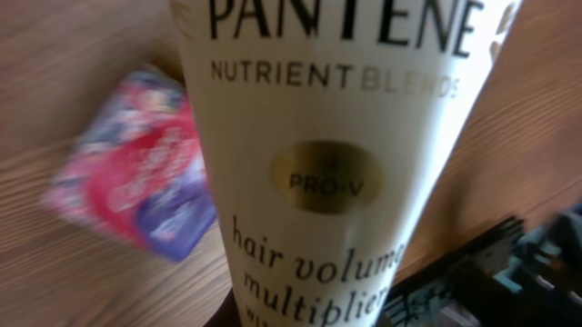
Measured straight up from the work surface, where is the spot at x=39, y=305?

Its height is 0.000 m.

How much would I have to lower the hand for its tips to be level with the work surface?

I'd estimate 0.222 m.

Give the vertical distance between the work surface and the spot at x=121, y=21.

It's 0.000 m up.

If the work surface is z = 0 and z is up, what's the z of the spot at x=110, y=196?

It's 0.058 m up.

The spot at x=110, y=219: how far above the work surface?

It's 0.057 m up.

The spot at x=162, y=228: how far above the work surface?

It's 0.059 m up.

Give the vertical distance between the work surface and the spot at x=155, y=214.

Its height is 0.060 m.

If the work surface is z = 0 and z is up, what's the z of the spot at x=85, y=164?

It's 0.056 m up.

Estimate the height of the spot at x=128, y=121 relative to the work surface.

It's 0.057 m up.

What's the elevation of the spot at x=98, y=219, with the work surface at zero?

Its height is 0.056 m.

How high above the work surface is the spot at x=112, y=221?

Its height is 0.057 m.

